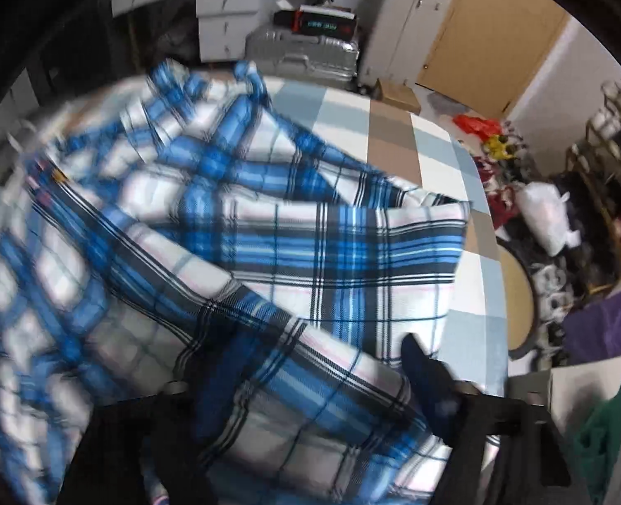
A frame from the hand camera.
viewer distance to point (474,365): 15.2 cm
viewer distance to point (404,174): 22.1 cm
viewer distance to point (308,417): 10.3 cm
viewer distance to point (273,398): 10.4 cm
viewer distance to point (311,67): 80.0 cm
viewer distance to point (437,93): 131.6 cm
